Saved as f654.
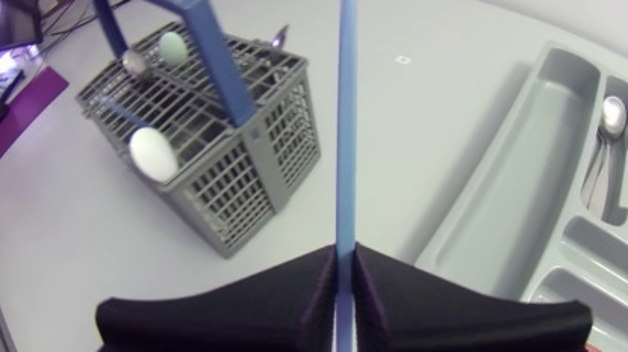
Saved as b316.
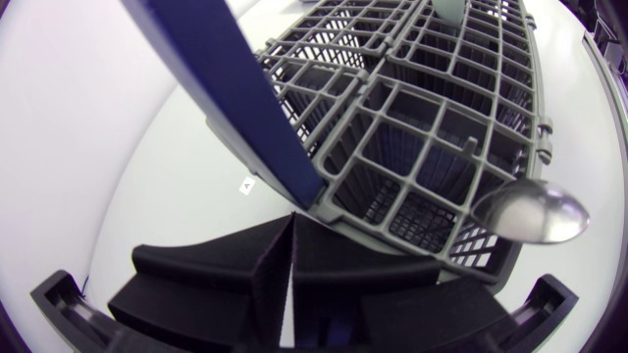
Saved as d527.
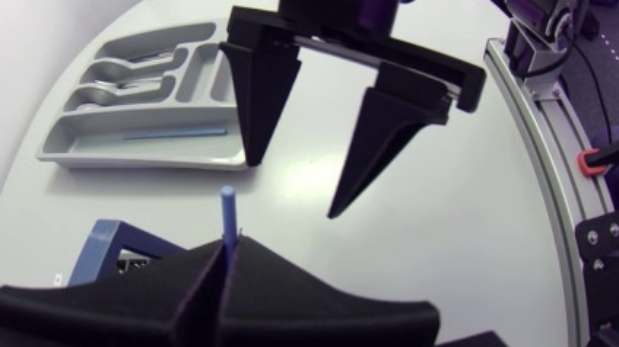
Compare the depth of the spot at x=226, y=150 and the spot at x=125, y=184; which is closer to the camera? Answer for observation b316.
the spot at x=226, y=150
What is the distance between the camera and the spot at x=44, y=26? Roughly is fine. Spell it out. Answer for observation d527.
five hundred sixty-seven millimetres
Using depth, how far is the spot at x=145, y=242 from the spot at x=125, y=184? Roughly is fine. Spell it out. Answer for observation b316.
one hundred eighty-eight millimetres
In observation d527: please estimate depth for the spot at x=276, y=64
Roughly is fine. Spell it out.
one hundred ninety-seven millimetres
